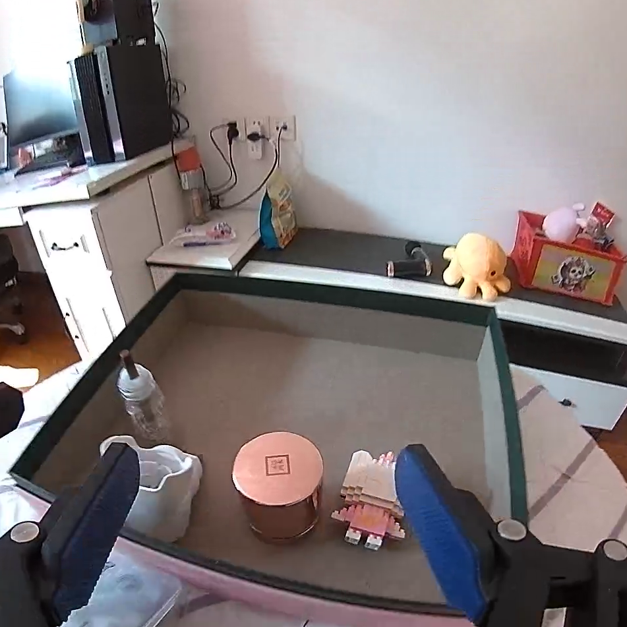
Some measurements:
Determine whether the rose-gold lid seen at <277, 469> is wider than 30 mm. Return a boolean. true
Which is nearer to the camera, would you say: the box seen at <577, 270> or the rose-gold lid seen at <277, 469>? the rose-gold lid
